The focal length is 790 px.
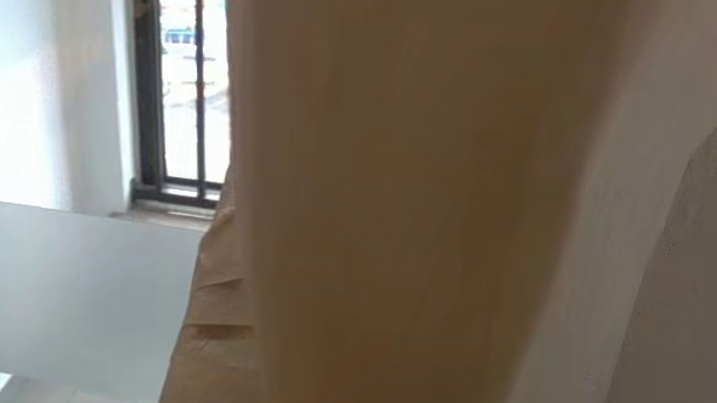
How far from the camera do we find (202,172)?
6.969ft

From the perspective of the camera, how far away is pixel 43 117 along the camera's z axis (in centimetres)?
181.8

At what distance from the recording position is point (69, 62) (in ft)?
6.168

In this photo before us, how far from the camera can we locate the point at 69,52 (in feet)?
6.127

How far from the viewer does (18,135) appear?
5.605 feet

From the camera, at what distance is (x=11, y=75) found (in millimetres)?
1648

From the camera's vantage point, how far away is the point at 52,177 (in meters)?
1.918
